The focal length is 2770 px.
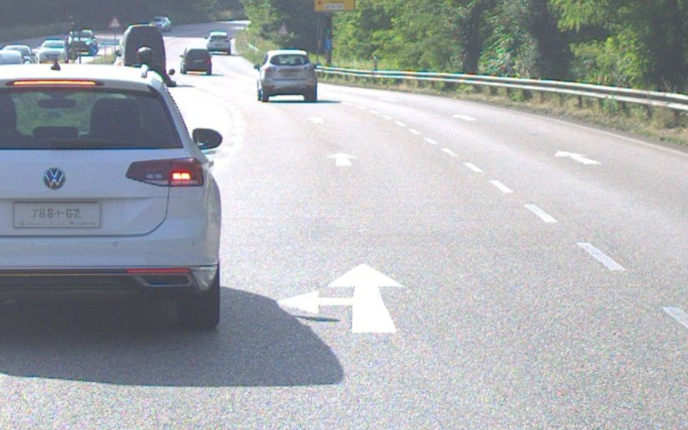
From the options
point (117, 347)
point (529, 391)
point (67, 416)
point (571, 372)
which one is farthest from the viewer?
point (117, 347)

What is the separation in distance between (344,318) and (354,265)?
3.63 metres

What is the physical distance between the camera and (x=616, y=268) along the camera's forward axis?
765 inches

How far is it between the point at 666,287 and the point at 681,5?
52.6 m

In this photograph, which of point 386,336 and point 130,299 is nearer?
point 130,299

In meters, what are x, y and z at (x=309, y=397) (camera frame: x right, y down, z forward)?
(-0.15, 0.80, 12.21)

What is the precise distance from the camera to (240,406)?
12.0m

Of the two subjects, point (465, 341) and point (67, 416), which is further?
point (465, 341)

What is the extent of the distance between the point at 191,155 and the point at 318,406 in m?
2.10

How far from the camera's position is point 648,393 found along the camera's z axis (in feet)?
40.9

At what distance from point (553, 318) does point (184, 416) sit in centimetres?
497

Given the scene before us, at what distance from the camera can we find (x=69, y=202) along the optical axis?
13487 mm

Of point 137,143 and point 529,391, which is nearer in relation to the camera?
point 529,391

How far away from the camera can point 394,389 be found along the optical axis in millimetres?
12567

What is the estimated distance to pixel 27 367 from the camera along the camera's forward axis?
13268 mm

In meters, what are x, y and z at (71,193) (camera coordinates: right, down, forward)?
(-1.32, -0.10, 13.41)

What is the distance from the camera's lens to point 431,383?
504 inches

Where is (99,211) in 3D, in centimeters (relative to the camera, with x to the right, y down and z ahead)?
(-120, -2, 1353)

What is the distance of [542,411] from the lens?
11.7m

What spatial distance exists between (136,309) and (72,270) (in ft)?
1.80

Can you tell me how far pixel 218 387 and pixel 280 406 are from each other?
67cm

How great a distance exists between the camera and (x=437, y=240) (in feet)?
73.4

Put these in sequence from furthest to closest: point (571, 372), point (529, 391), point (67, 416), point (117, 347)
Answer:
point (117, 347)
point (571, 372)
point (529, 391)
point (67, 416)
